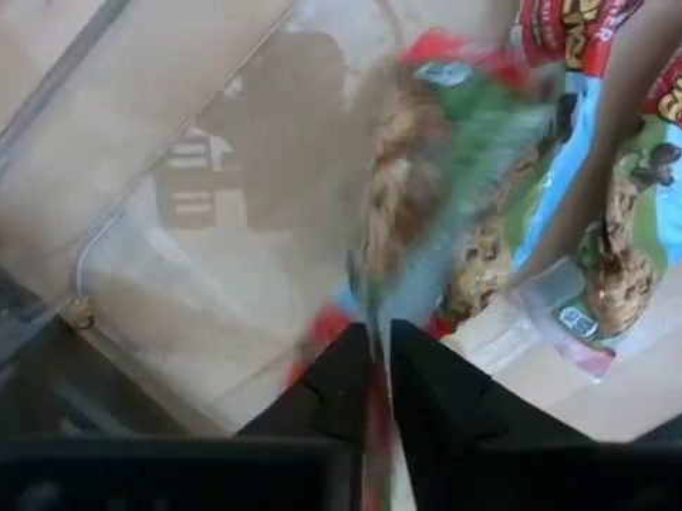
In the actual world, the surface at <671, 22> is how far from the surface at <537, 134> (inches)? 3.0
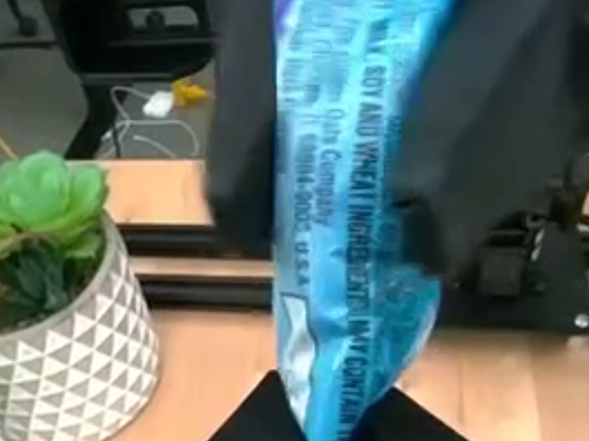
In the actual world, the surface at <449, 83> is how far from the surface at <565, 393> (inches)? 17.5
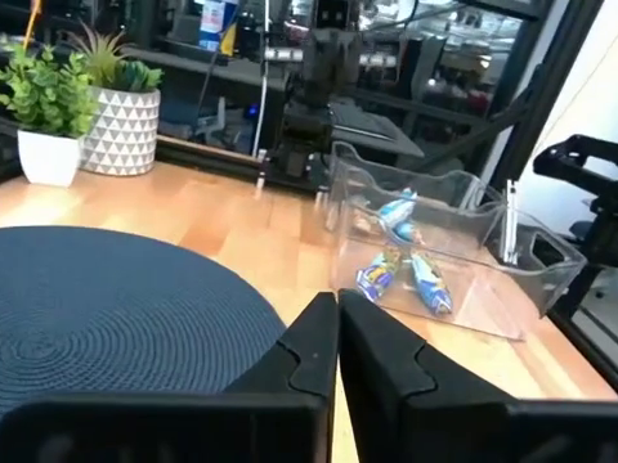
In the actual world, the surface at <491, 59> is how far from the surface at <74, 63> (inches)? 145.6
